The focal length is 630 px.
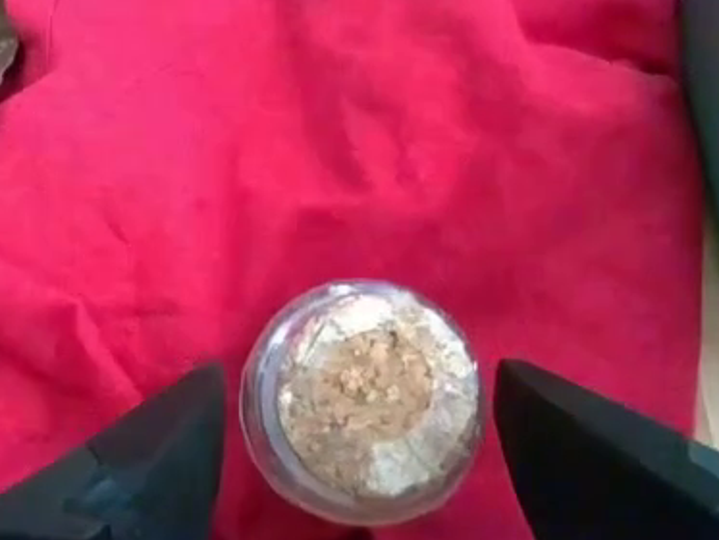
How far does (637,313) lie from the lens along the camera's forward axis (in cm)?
15.7

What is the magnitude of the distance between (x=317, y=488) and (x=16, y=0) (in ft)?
0.523

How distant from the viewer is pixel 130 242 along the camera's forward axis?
148 millimetres

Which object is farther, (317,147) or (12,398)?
(317,147)

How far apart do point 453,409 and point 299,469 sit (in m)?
0.026

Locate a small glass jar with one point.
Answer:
(363, 402)

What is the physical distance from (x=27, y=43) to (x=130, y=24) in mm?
28

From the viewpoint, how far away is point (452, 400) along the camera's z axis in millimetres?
100

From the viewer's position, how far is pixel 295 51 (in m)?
0.174

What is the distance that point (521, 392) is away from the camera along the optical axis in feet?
0.321

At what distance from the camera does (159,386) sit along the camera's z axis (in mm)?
139

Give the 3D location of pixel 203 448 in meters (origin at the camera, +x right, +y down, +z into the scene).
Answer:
(-0.022, 0.025, 0.084)

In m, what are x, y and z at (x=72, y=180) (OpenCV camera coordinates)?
(-0.071, -0.022, 0.150)

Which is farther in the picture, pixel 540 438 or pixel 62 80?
pixel 62 80

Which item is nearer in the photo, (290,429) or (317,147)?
(290,429)

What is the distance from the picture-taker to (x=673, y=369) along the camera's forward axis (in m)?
0.155

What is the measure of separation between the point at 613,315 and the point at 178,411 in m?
0.114

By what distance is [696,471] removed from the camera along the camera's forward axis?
69 millimetres
